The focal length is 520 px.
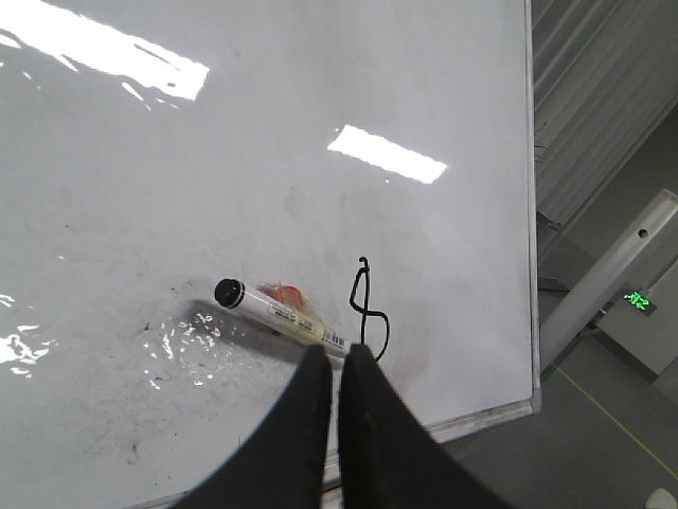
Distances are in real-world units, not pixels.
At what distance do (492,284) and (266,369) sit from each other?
0.340 meters

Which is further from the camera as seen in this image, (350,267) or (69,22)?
(350,267)

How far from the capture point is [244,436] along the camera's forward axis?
30.3cm

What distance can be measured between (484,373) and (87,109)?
46.8 centimetres

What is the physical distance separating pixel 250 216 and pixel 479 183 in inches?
13.02

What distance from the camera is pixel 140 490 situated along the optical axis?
251mm

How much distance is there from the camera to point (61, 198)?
0.229m

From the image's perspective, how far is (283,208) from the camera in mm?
337

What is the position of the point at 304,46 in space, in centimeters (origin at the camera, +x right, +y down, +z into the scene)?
(-2.4, -12.7, 35.6)

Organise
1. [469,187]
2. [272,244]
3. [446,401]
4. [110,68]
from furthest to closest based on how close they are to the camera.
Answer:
[469,187], [446,401], [272,244], [110,68]

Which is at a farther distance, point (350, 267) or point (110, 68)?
point (350, 267)

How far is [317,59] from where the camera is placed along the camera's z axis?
1.205 ft

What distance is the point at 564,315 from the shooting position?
667 millimetres

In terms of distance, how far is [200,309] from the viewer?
11.20 inches

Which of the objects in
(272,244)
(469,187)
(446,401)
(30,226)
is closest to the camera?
(30,226)

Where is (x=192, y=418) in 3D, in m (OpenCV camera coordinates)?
(-0.078, 0.097, 0.276)

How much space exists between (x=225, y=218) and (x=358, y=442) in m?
0.231

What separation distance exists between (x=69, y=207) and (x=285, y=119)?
15.1cm

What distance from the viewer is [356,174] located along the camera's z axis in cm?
40.0

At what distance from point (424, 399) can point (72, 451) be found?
30.9 centimetres

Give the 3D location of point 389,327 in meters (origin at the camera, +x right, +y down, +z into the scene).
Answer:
(0.040, 0.077, 0.427)

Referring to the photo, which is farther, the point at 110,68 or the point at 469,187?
the point at 469,187

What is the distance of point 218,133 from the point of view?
0.297 meters
